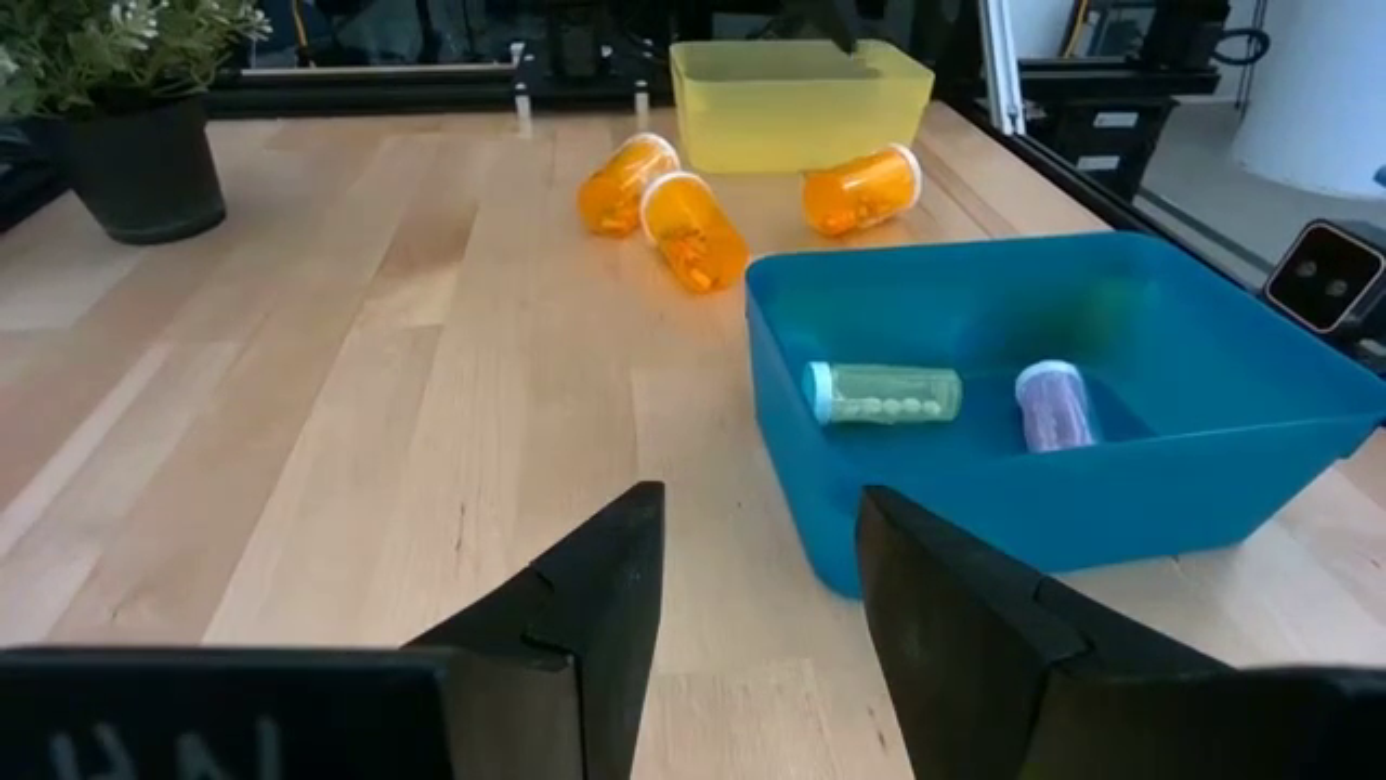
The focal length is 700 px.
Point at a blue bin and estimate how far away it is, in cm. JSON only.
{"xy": [1235, 404], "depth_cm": 26.2}
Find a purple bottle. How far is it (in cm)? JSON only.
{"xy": [1051, 393], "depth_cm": 28.0}
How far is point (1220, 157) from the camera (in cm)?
265.5
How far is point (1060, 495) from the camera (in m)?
0.202
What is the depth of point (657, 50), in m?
0.664
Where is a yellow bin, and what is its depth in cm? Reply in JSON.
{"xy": [791, 107], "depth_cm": 50.2}
